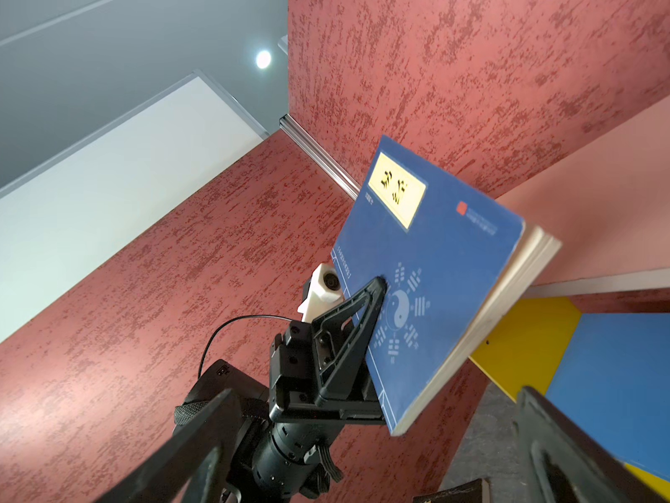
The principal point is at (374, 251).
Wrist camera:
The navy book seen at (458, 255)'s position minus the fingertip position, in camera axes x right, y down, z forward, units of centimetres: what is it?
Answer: (4.4, -4.6, 5.2)
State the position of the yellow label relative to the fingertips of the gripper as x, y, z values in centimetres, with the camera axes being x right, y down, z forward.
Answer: (1.9, -9.1, 12.1)
